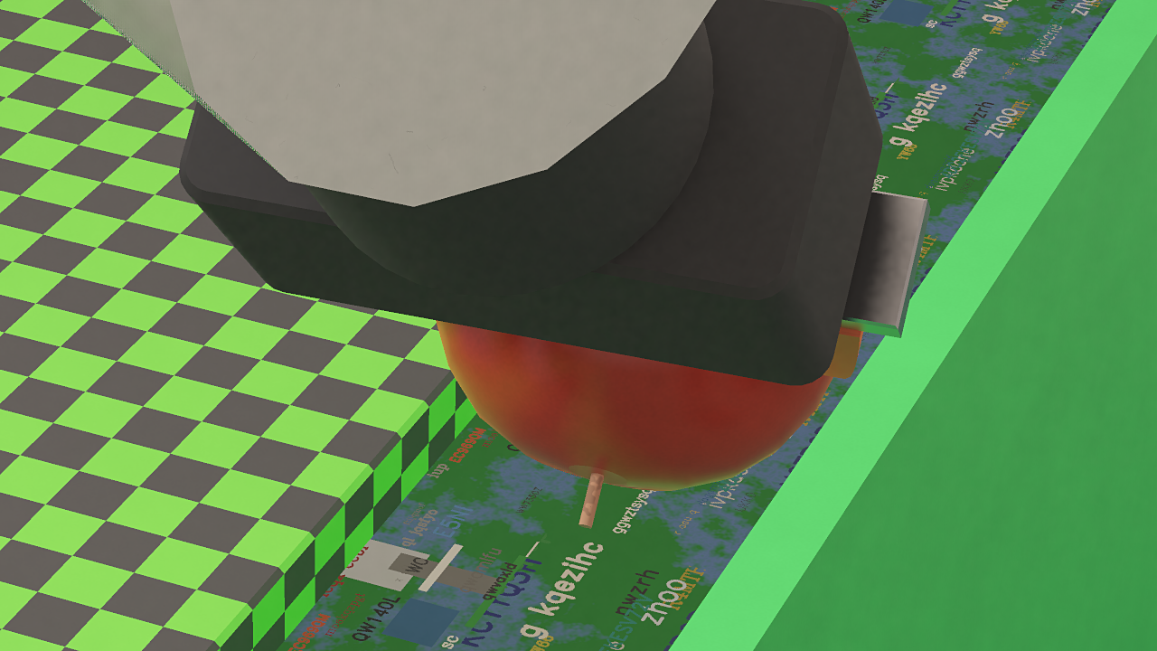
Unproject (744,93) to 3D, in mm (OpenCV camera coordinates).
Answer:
(26, -37, 605)

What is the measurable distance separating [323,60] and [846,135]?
0.590 feet

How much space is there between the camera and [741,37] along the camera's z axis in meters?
0.61

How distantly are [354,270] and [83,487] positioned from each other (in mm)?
628

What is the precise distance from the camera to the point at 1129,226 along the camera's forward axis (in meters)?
1.34

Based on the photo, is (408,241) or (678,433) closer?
(408,241)

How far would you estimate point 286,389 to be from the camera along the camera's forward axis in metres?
1.31

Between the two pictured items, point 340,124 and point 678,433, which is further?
point 678,433

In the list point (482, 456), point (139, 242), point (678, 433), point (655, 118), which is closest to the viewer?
point (655, 118)

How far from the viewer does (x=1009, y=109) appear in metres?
3.00

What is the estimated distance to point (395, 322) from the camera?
1.35 meters

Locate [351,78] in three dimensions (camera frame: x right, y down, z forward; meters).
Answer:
(-0.027, -0.030, 0.458)

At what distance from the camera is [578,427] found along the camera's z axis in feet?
2.29

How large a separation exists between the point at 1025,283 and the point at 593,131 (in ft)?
2.40

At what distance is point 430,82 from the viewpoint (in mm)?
465

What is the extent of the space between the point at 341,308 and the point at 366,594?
1.06m

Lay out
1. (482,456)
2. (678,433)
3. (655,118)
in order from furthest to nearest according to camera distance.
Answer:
(482,456)
(678,433)
(655,118)

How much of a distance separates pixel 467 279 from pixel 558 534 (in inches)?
73.89

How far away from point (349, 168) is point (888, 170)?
246.1cm

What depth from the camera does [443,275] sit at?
23.30 inches

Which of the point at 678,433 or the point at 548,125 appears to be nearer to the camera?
the point at 548,125

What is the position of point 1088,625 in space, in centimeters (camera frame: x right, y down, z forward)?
(19.5, 11.4, 144.6)

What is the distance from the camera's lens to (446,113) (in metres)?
0.47
